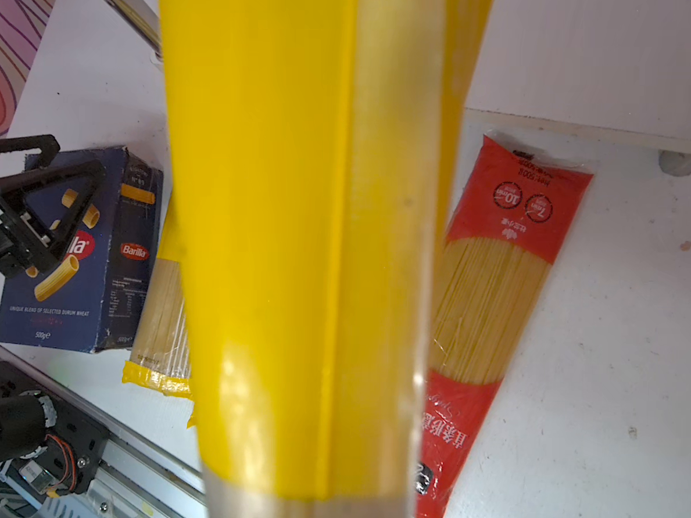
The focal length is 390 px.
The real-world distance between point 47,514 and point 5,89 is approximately 581 mm.
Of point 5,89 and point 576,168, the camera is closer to point 576,168.
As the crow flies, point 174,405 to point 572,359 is 371 mm.
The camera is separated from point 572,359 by 329 mm.
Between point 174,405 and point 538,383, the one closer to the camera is point 538,383.
